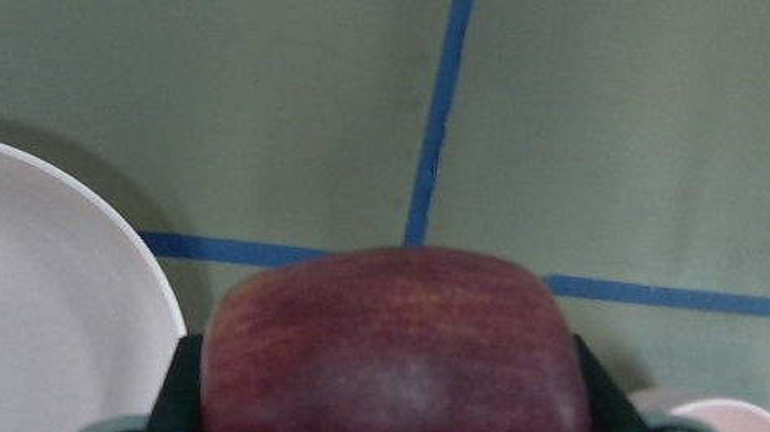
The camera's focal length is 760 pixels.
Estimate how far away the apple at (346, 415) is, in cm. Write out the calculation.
Real size ≈ 6.2 cm
Edge pixels: (203, 415), (588, 415)
Size in the image = 588 − 203 = 385 px
Depth = focal length × real size ÷ size in the image = 760 × 6.2 ÷ 385 = 12.2 cm
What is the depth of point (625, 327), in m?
0.361
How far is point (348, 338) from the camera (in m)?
0.120
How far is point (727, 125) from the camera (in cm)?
35.8
